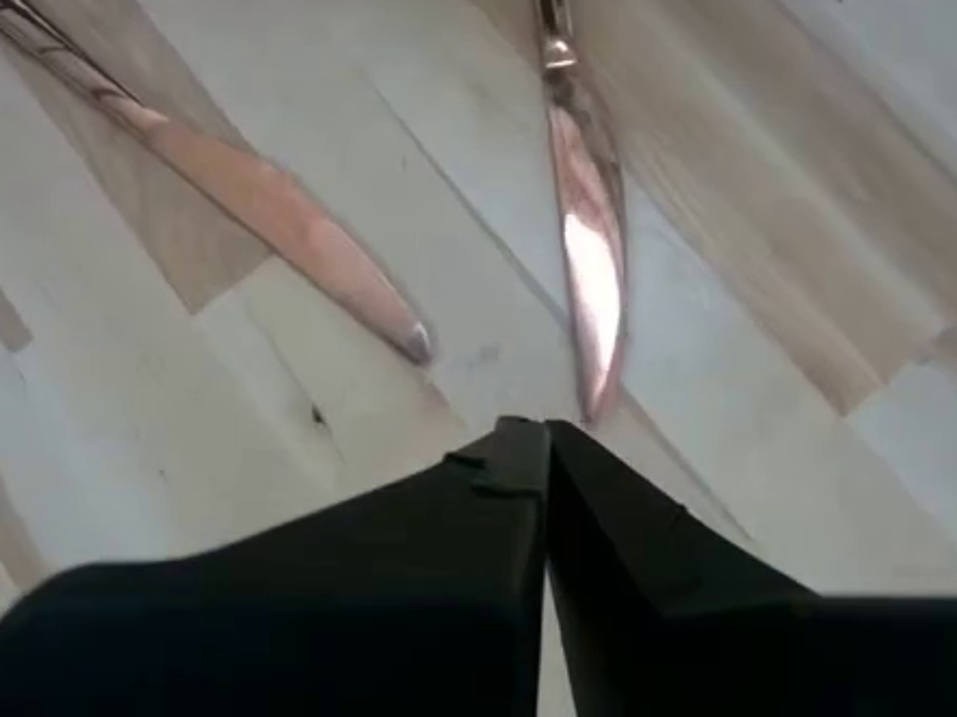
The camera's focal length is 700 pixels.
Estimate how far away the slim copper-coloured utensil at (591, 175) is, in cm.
22.6
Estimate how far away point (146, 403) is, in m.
0.216
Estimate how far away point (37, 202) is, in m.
0.229
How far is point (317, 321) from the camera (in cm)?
21.8
